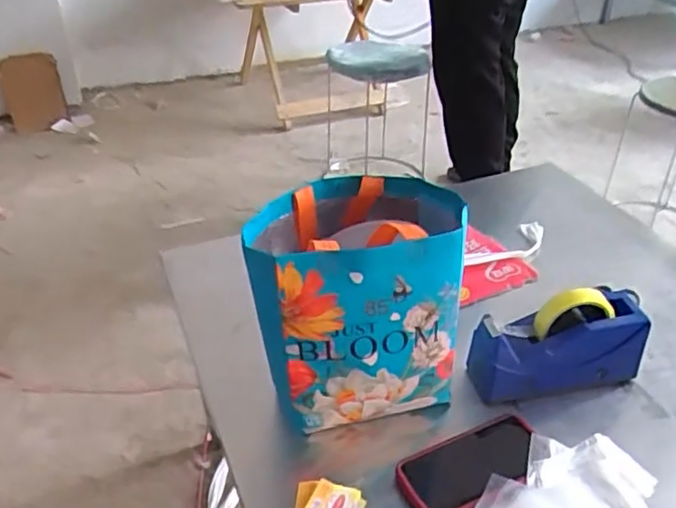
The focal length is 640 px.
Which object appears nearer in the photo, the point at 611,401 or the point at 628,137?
the point at 611,401

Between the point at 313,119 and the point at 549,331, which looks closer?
the point at 549,331

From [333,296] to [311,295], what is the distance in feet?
0.080

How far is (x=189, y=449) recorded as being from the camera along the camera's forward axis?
4.443 feet

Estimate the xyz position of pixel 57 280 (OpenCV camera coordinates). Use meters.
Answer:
(-0.819, 0.076, 1.870)

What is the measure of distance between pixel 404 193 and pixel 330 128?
2.067 m

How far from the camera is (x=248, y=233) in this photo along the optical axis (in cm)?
70.5

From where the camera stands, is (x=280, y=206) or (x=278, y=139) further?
(x=278, y=139)

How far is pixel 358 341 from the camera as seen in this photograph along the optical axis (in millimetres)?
700

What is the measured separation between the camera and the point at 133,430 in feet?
4.621

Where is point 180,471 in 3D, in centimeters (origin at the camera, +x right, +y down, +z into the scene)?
(-32.4, 44.8, 132.0)

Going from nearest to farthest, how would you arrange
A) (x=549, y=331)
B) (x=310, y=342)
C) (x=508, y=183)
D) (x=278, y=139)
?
1. (x=310, y=342)
2. (x=549, y=331)
3. (x=508, y=183)
4. (x=278, y=139)

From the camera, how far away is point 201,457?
1345 mm

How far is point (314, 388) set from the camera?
0.728m

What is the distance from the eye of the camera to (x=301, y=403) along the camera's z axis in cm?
73.8

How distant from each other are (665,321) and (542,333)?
255 millimetres

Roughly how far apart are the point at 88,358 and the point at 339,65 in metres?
1.153

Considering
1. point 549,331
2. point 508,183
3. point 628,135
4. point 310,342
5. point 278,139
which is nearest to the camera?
point 310,342

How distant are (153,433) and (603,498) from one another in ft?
3.254

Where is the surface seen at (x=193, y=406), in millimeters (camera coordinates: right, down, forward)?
(-339, 356, 1504)

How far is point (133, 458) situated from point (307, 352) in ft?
2.656

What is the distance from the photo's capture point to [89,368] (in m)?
1.686

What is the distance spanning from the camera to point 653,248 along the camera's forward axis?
1.066m
